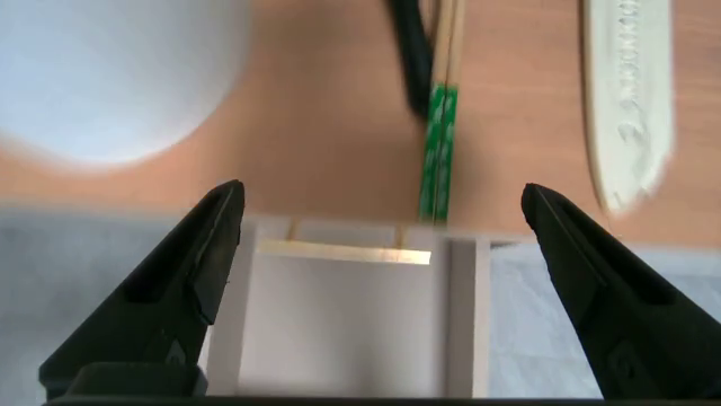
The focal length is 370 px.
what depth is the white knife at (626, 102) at 224 mm
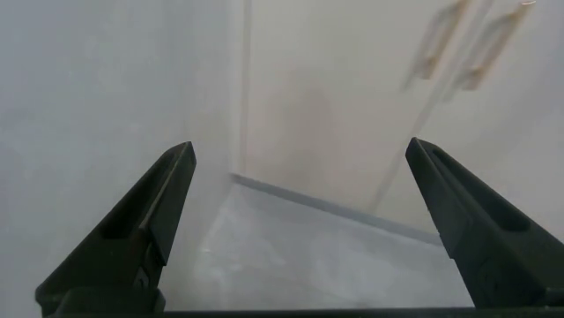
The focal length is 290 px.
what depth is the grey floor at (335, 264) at 826 mm
